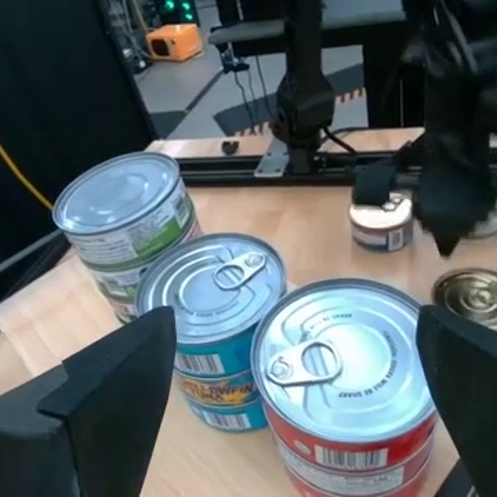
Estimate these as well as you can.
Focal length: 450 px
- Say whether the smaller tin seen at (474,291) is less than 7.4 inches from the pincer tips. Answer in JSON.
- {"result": false}
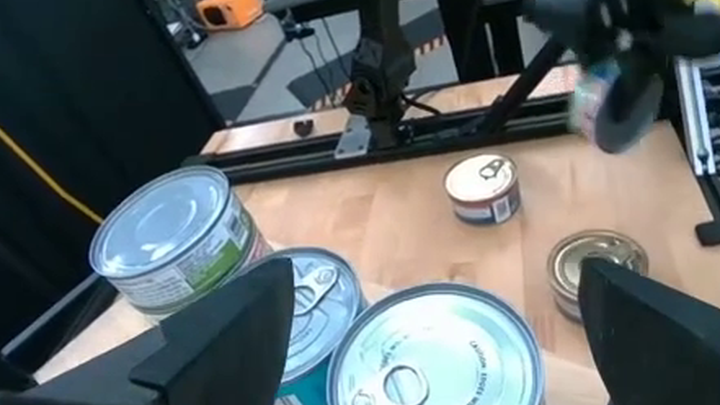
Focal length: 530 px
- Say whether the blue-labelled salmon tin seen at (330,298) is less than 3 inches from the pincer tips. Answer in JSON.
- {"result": false}
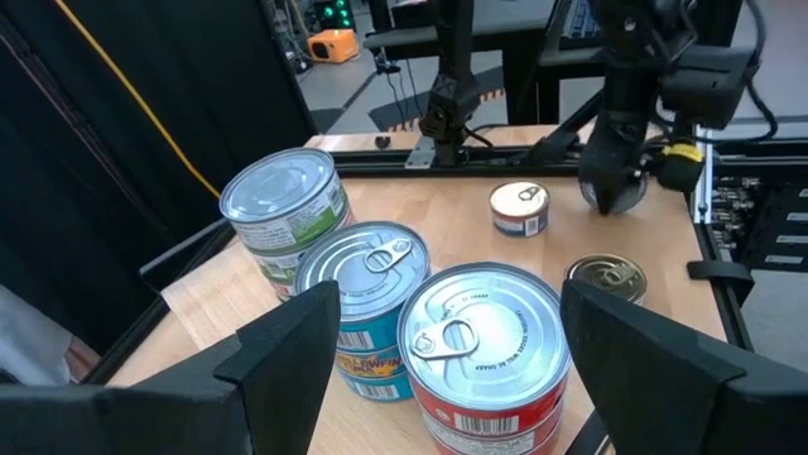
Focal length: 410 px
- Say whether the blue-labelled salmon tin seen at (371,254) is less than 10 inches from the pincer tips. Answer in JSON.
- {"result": true}
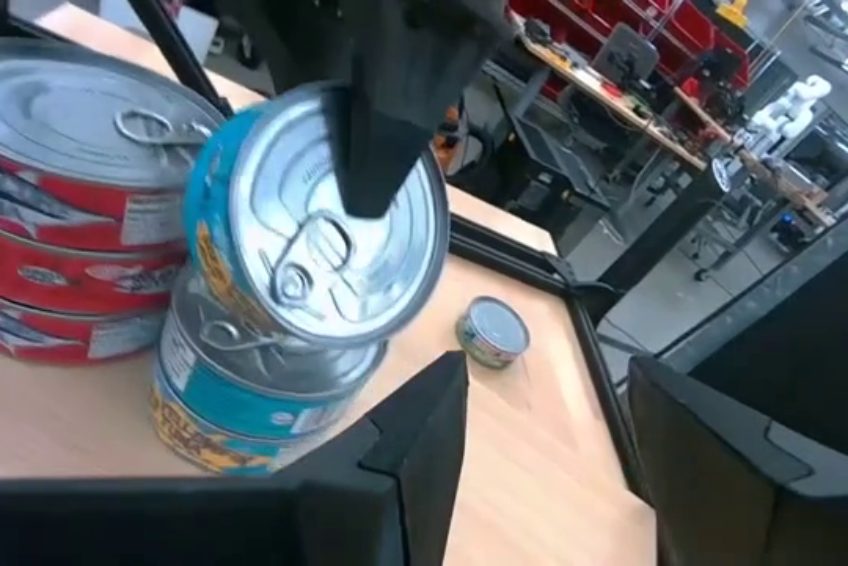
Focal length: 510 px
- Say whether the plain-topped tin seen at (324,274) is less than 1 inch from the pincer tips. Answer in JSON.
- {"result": false}
